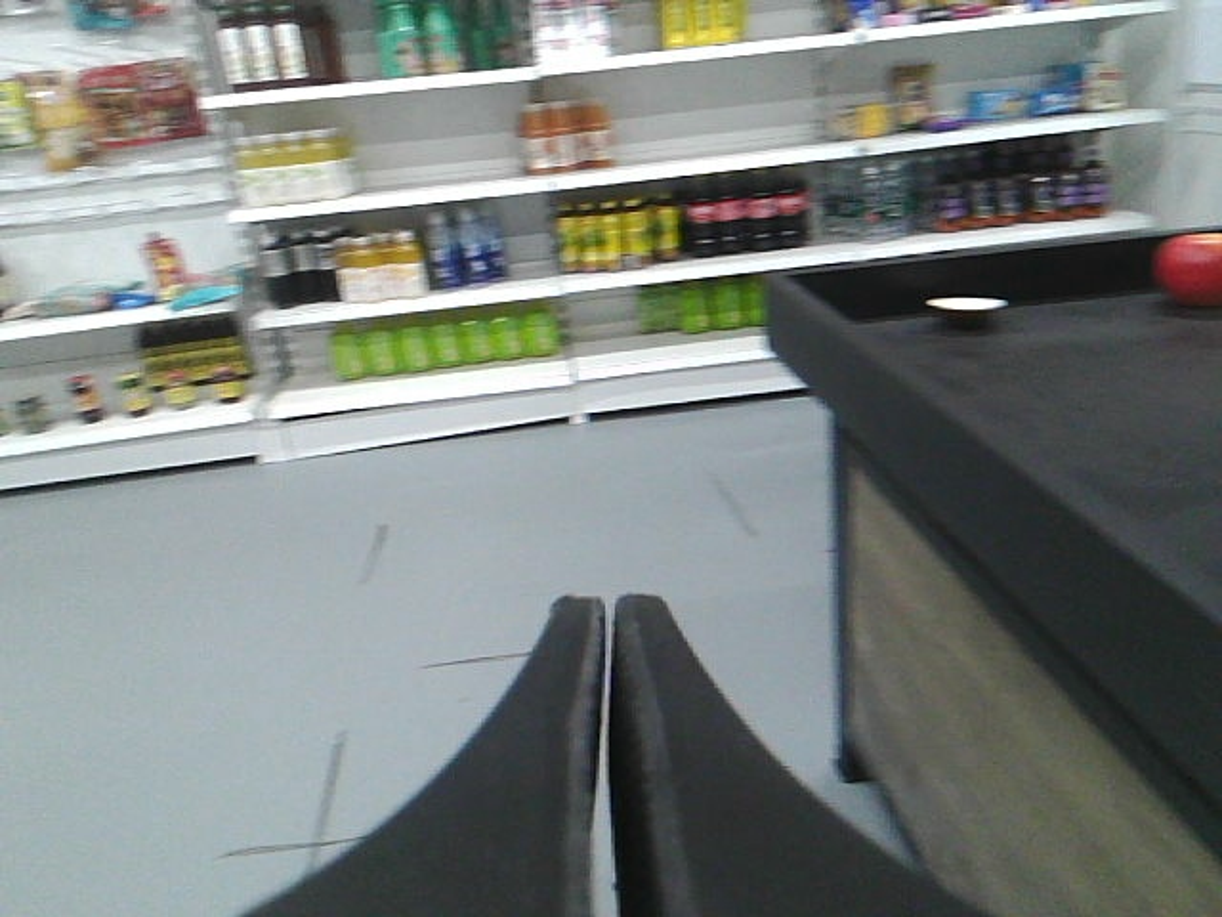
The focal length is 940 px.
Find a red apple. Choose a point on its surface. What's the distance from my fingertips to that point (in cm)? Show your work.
Where the fingertips would meet: pixel (606, 666), depth ≈ 12.0 cm
Red apple: pixel (1186, 258), depth ≈ 113.0 cm
Forward = object depth − fingertip depth = 113.0 − 12.0 = 101.0 cm
Right of the fingertips ≈ 69.1 cm
Down from the fingertips ≈ -23.5 cm
Total distance = √(forward² + right² + down²) = √(101.0² + 69.1² + (-23.5)²) = 124.6 cm
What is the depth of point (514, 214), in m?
3.042
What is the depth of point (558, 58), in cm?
265.0
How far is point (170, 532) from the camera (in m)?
2.430
